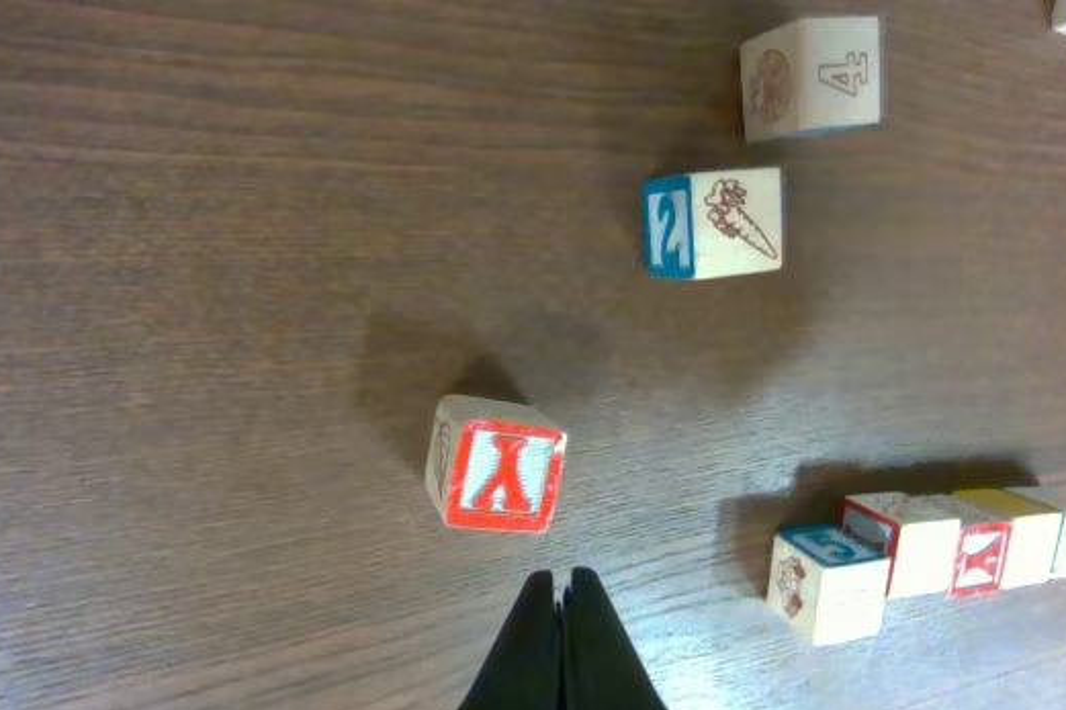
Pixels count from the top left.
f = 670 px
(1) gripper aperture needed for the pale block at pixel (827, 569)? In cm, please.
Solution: 3.9 cm
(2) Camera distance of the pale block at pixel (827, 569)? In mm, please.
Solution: 232 mm
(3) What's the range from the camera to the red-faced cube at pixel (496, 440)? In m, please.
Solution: 0.177 m
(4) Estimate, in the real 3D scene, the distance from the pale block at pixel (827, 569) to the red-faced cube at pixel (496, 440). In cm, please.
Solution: 13.3 cm
